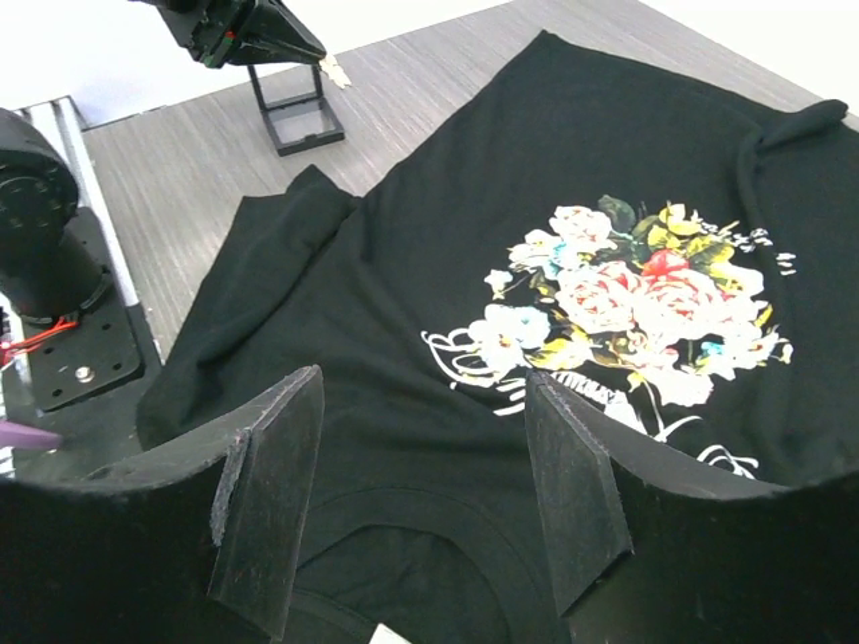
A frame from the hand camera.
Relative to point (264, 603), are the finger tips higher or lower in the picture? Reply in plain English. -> The finger tips are higher in the picture.
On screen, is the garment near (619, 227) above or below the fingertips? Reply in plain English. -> In the image, the garment near (619, 227) is above the fingertips.
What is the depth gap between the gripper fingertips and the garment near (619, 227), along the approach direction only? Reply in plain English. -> Still 26.7 cm.
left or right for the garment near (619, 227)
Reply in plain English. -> Right for the garment near (619, 227).
